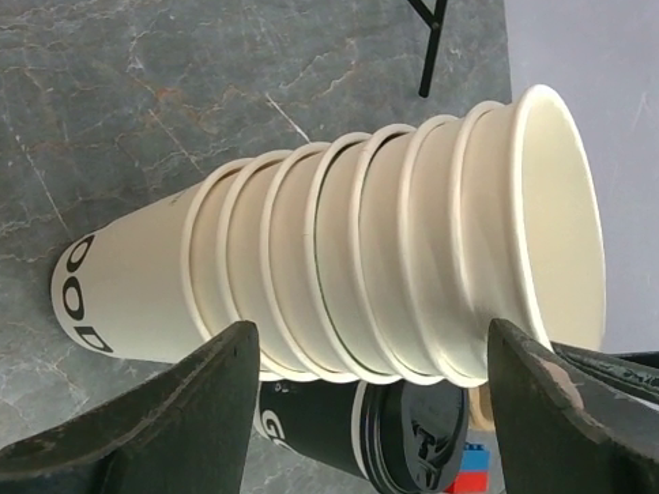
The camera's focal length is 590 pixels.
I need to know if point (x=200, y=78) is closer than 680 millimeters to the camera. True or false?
True
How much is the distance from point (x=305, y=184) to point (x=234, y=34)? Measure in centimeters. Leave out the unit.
22.9
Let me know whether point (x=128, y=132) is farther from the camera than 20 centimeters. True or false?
True
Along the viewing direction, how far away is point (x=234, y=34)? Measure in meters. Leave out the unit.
0.376
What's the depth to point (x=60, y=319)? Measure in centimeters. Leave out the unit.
28.2
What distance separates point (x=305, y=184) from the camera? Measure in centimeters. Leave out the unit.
18.4
